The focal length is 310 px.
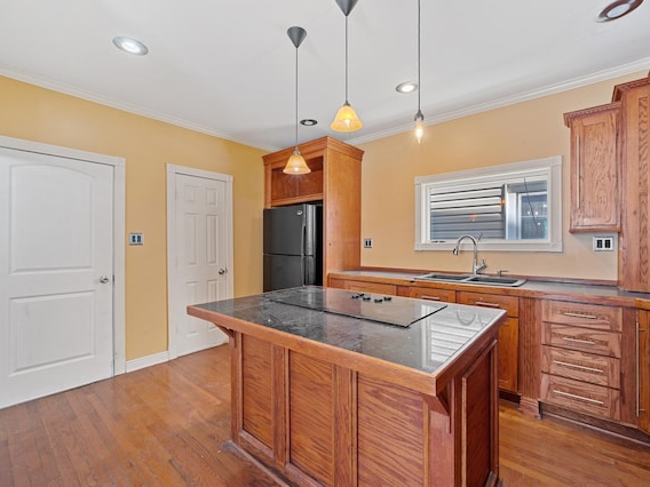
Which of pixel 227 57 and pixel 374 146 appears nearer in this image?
pixel 227 57

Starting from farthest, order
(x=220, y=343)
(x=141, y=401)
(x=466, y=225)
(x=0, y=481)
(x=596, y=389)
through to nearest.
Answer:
1. (x=220, y=343)
2. (x=466, y=225)
3. (x=141, y=401)
4. (x=596, y=389)
5. (x=0, y=481)

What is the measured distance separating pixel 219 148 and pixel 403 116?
2242mm

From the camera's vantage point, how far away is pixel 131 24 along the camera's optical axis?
6.39 feet

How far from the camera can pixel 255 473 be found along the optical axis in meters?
1.69

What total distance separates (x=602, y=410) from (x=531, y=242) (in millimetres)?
1366

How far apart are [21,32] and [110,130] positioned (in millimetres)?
1013

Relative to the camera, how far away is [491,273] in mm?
3009

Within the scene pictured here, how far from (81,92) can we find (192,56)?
4.27 ft

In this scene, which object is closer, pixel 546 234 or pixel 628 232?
pixel 628 232

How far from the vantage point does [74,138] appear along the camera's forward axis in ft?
9.15

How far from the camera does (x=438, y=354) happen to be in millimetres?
1013

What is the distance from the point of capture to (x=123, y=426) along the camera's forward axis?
7.07 feet

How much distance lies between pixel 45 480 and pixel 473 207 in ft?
12.6

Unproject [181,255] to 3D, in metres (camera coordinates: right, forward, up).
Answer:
(-1.62, 3.49, -0.14)

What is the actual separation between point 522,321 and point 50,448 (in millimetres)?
3298

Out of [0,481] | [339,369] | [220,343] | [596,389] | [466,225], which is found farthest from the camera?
[220,343]

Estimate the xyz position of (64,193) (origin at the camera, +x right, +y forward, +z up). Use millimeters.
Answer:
(-2282, 2721, 436)

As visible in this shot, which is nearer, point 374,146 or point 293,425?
point 293,425

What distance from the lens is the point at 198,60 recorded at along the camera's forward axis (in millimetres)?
2324

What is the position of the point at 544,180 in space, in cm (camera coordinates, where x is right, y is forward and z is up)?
(201, 281, 58)

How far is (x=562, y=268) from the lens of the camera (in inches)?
104

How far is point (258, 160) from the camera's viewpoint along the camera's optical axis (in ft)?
14.1
